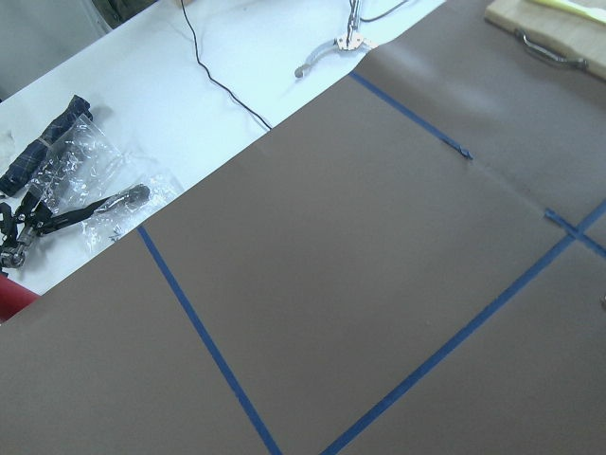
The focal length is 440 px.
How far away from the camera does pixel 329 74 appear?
86.8 centimetres

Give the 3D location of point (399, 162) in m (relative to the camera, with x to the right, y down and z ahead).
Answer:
(0.130, -0.091, 0.598)

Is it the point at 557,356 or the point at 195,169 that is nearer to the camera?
the point at 557,356

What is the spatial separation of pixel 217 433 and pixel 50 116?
33.71 inches

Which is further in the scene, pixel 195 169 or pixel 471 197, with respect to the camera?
pixel 195 169

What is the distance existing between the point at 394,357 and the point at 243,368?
16.9 cm

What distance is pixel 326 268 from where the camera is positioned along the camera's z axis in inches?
21.35

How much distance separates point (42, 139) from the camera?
2.886 ft

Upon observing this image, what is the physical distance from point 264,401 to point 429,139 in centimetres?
39.8

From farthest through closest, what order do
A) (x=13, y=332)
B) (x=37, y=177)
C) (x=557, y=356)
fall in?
(x=37, y=177) > (x=13, y=332) > (x=557, y=356)

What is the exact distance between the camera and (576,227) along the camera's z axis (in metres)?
0.499

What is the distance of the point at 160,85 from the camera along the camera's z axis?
37.89 inches

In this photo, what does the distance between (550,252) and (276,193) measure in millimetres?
345

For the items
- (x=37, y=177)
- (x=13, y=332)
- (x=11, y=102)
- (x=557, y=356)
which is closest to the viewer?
(x=557, y=356)

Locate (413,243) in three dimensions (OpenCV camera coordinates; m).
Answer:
(0.133, 0.016, 0.534)

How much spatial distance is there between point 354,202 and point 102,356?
0.374 m

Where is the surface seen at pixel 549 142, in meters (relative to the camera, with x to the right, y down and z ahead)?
(0.315, -0.112, 0.562)

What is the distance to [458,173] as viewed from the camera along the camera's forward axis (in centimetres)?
56.9

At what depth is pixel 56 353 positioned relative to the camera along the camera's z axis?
1.852 ft

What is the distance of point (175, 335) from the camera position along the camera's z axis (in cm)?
54.1

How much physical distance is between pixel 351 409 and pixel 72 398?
1.104 feet

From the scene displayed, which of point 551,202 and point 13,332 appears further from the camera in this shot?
point 13,332

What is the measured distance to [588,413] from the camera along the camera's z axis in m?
0.409
